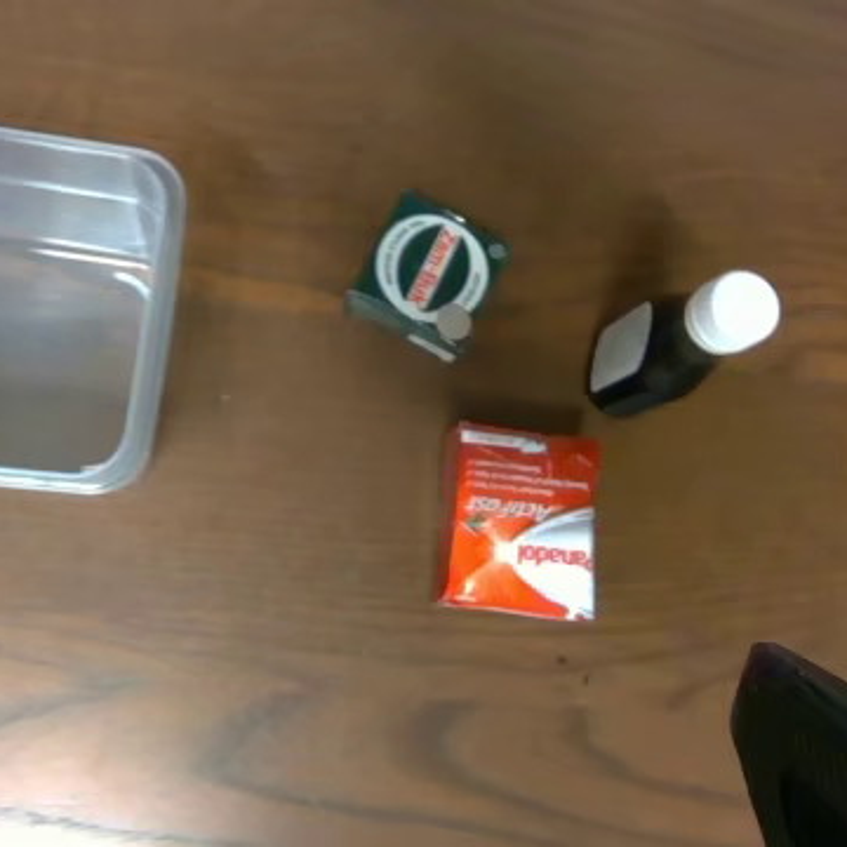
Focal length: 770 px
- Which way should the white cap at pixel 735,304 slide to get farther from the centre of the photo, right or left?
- right
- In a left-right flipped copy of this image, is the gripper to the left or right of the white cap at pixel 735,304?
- right
